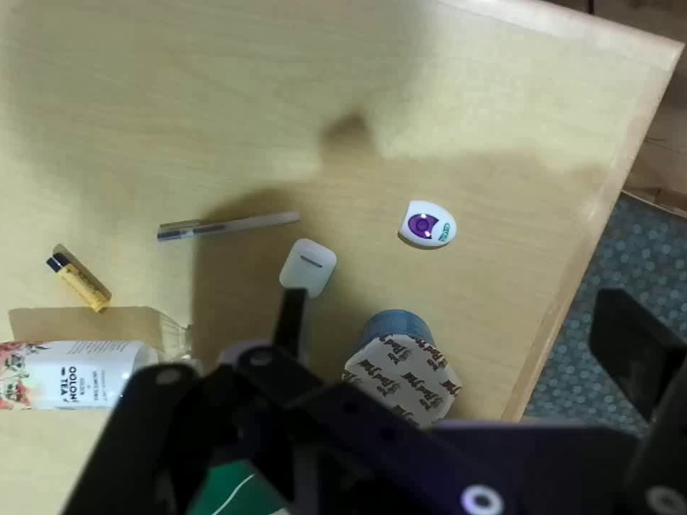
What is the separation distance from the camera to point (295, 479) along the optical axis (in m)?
0.10

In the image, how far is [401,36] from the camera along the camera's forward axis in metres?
0.44

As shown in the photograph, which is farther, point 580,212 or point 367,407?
point 580,212

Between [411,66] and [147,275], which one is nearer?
[411,66]

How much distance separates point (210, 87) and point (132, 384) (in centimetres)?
40.9

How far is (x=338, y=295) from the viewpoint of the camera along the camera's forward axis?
20.28 inches

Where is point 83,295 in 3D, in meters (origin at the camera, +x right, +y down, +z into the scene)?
(-0.257, 0.038, 0.525)

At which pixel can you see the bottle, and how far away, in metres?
(65, 375), 0.466 metres

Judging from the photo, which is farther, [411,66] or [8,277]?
[8,277]

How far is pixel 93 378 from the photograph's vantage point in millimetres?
474

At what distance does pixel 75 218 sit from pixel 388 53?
1.110 feet

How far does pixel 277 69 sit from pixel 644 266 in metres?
0.62

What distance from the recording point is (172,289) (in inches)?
20.97

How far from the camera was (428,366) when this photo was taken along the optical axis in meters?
0.42

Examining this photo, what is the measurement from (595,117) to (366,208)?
20.7 cm

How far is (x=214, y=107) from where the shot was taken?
1.553 ft

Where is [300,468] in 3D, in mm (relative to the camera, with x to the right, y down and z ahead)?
(-8, 39, 98)

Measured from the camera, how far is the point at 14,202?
522 millimetres
